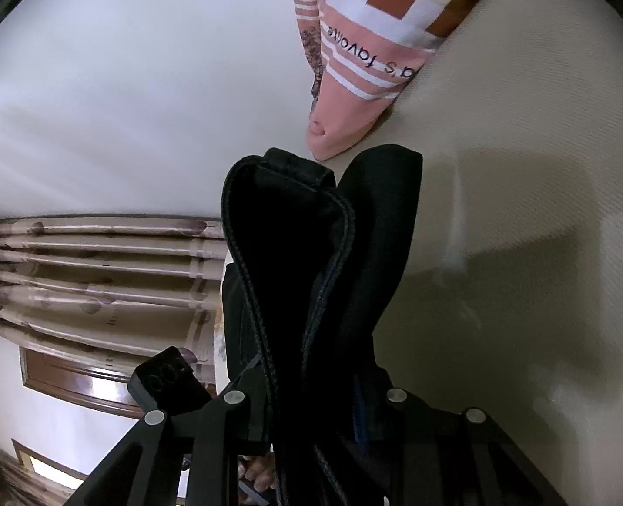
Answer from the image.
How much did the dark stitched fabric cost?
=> The photo can't tell us what the fabric cost.
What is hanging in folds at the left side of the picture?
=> A patterned curtain
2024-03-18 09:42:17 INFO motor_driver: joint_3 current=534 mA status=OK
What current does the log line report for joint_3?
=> 534 mA
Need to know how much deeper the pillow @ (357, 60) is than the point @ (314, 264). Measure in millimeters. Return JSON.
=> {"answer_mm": 99}
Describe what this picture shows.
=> A gripper holds a piece of dark fabric near a beige surface, with a pink striped item at the top and a curtain at the left of a white-walled room.
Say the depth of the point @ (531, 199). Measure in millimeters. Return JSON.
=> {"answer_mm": 108}
